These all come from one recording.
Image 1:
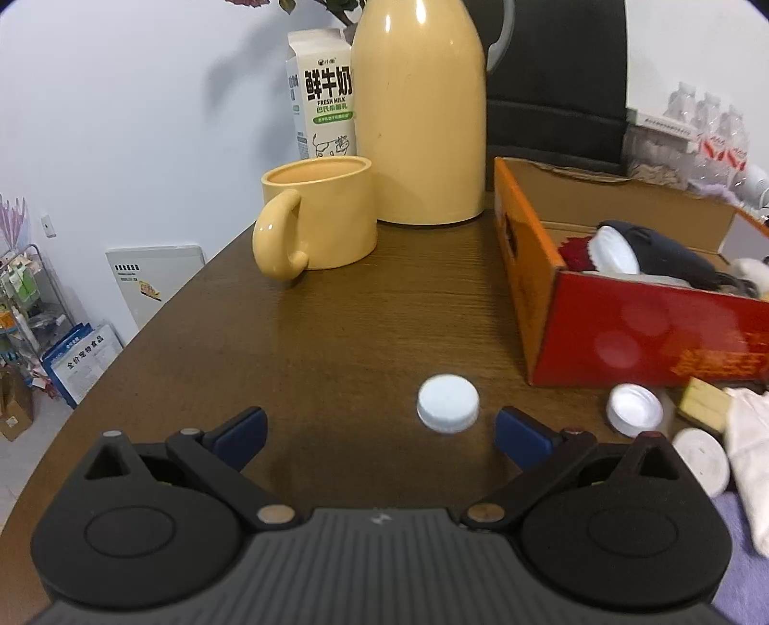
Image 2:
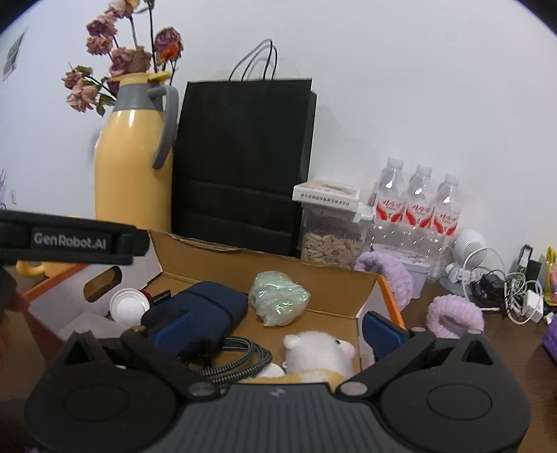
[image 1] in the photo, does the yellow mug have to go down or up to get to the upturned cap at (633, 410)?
down
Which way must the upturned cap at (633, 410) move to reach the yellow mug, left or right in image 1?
left
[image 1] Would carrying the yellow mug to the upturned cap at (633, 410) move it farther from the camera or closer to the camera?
closer
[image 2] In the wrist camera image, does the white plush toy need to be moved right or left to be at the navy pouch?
left
